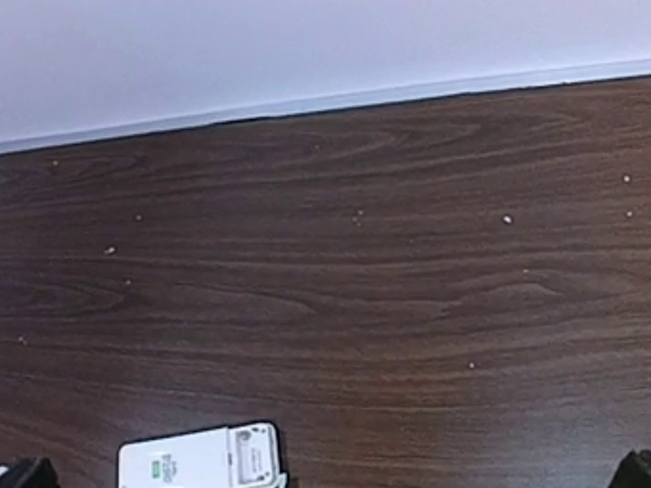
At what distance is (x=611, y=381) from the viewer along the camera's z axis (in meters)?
0.44

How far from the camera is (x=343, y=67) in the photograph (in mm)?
680

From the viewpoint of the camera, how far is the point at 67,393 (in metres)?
0.59

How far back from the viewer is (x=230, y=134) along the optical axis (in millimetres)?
728

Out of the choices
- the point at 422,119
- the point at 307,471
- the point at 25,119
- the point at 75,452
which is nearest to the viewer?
the point at 307,471

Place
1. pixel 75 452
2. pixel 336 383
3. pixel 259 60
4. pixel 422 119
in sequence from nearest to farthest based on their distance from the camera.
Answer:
1. pixel 336 383
2. pixel 75 452
3. pixel 422 119
4. pixel 259 60

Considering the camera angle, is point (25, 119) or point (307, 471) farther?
point (25, 119)

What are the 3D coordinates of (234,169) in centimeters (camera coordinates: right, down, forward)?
(-9.8, -8.0, 69.2)

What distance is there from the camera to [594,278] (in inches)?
19.23

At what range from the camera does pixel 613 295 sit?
47.5 cm

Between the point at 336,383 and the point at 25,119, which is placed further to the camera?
the point at 25,119

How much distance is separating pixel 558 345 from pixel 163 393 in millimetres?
334

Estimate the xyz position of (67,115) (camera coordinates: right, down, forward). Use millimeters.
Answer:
(-353, -168, 829)

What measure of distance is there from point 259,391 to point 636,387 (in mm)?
297

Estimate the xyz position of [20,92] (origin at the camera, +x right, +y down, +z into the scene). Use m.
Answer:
(-0.419, -0.197, 0.805)

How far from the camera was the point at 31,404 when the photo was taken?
1.958 feet

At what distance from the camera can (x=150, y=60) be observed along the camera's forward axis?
0.72 meters

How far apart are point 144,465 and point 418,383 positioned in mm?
231

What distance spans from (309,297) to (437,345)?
0.411 ft

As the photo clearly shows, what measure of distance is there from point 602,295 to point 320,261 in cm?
24.8

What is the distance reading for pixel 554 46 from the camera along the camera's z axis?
607 millimetres

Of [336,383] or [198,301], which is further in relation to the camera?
[198,301]

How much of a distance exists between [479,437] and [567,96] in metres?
0.34
